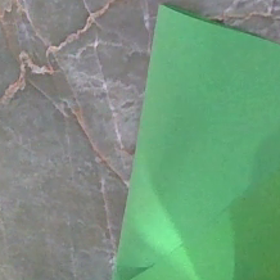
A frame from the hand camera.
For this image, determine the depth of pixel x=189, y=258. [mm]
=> 96
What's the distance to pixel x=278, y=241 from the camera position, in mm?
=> 79
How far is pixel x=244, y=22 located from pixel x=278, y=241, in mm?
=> 36
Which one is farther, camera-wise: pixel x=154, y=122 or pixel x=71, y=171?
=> pixel x=71, y=171
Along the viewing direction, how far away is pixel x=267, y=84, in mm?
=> 77
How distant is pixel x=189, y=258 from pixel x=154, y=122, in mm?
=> 27
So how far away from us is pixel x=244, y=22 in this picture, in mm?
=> 80
